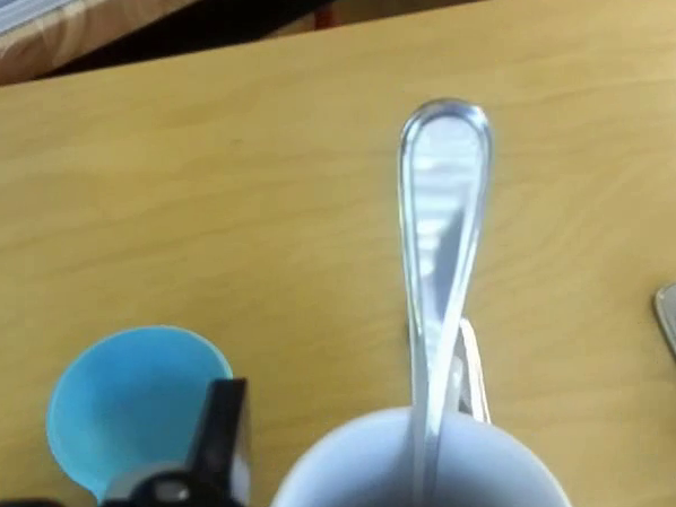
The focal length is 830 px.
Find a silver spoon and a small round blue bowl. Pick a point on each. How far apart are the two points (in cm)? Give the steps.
Silver spoon: at (447, 129), depth ≈ 18.8 cm
Small round blue bowl: at (130, 392), depth ≈ 33.0 cm
Difference in the image plane ≈ 12.8 cm
Depth difference = 33.0 − 18.8 = 14.2 cm
Straight-line distance = √(difference in the image plane² + depth difference²) = √(12.8² + 14.2²) = 19.1 cm
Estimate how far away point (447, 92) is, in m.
0.448
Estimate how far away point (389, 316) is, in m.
0.363
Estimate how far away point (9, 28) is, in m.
0.479
